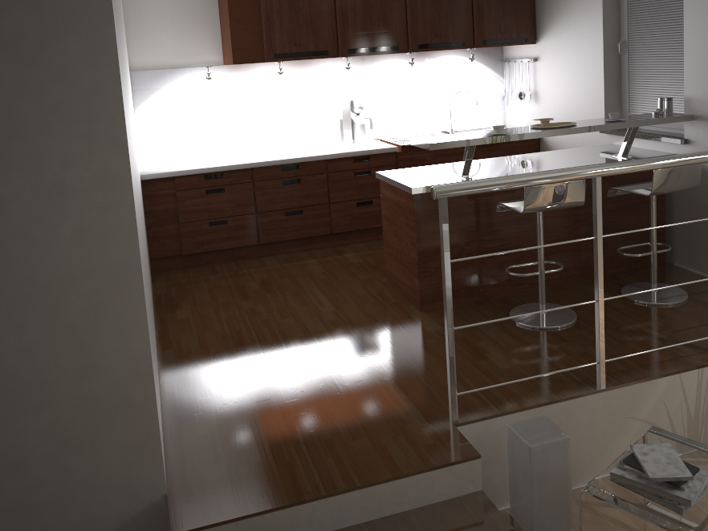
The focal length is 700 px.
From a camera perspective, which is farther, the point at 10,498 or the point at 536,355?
the point at 536,355

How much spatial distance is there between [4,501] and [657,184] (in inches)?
138

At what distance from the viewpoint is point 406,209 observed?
4.41 meters

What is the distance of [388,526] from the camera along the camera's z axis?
112 inches

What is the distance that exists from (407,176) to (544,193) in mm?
1062

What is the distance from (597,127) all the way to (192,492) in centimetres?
309

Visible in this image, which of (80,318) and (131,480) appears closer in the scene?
(80,318)

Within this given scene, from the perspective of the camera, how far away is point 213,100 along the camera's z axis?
598cm

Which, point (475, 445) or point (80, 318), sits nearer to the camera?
point (80, 318)

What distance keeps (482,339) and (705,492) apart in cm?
147

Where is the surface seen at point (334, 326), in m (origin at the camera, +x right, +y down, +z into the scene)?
(-0.12, 0.35, 4.35)

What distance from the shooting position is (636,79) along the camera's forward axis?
202 inches

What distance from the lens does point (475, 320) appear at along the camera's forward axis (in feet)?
14.0

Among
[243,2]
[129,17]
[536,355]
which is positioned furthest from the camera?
[129,17]

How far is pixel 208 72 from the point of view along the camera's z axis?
5.41 metres

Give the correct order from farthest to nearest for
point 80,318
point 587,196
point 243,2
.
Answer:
point 243,2, point 587,196, point 80,318

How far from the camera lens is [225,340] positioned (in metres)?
4.26

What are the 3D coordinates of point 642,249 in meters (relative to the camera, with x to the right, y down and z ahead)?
(1.98, -0.11, 4.85)

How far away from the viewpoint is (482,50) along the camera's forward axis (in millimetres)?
6581

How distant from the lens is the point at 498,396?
3.40 metres

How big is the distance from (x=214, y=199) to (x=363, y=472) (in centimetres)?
319

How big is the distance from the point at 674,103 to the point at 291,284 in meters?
3.01

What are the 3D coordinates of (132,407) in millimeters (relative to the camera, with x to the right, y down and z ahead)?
(-824, 515, 2745)
